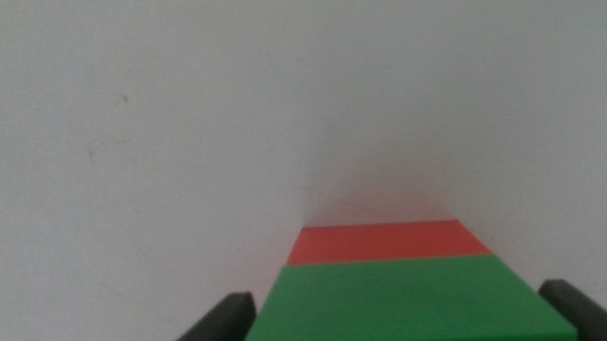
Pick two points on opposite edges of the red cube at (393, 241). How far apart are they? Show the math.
Actual span ≈ 5.0 cm
Edge pixels: (295, 246), (476, 237)
Apparent span = √((476 − 295)² + (246 − 237)²) = 181 px
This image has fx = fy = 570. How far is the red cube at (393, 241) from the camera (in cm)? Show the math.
Depth = focal length × actual span / apparent span = 570 × 5.0 / 181 = 15.7 cm
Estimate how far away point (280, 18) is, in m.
0.171
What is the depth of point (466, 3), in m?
0.167
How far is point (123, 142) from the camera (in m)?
0.173
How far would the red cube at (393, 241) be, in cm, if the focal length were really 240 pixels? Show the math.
Depth = focal length × actual span / apparent span = 240 × 5.0 / 181 = 6.6 cm
